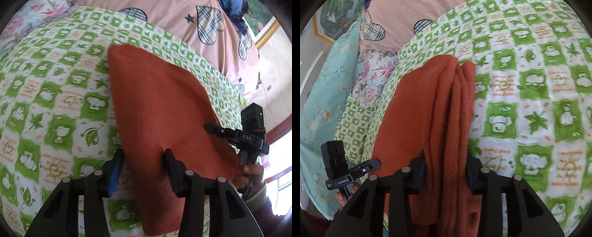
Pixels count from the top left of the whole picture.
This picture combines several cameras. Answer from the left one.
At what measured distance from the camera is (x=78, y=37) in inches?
7.14

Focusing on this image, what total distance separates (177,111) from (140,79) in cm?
8.3

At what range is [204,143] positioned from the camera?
19.1cm

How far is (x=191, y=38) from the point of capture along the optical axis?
35.2 centimetres

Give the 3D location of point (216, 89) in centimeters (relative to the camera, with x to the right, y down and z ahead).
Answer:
(31.5, -14.3, 40.2)

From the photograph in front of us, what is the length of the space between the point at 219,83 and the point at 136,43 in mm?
454

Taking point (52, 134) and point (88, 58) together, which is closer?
point (52, 134)

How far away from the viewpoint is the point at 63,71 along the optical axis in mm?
140

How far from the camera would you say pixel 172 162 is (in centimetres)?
9.4

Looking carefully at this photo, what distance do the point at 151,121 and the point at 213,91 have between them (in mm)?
398

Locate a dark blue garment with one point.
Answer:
(235, 12)

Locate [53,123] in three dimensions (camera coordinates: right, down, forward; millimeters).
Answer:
(-111, 2, 106)

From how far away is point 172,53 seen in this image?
34.1 centimetres

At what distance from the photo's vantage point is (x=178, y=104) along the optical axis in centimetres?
19.5

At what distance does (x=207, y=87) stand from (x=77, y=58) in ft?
1.457

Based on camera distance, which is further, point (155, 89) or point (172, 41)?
point (172, 41)

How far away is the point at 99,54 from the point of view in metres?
0.194

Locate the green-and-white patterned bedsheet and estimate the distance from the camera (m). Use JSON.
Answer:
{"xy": [54, 95], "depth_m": 0.119}

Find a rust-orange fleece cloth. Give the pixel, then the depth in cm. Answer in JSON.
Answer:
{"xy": [156, 101], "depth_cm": 16.0}

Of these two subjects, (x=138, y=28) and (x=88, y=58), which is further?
(x=138, y=28)
